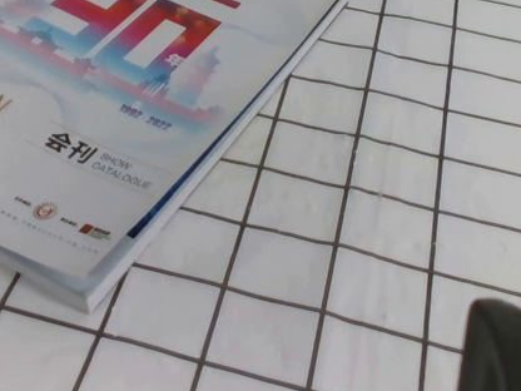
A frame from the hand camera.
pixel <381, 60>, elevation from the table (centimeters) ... 0
